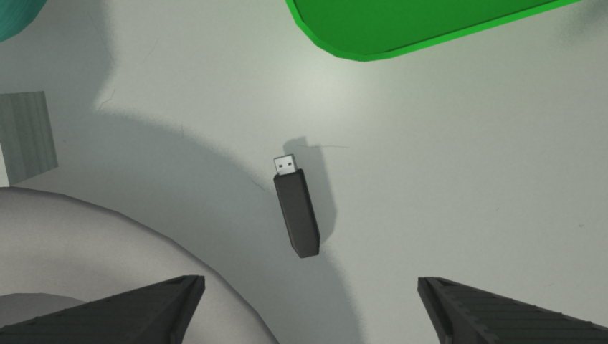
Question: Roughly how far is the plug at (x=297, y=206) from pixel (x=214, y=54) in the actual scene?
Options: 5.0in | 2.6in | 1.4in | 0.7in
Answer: 2.6in

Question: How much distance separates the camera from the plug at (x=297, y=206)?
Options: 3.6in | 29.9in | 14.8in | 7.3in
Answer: 7.3in

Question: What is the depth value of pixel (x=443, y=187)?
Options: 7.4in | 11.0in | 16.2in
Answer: 7.4in

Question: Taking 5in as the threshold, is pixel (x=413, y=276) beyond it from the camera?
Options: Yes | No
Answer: Yes

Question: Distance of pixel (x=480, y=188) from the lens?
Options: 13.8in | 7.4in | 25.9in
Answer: 7.4in

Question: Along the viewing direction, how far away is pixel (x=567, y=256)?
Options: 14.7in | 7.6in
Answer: 7.6in

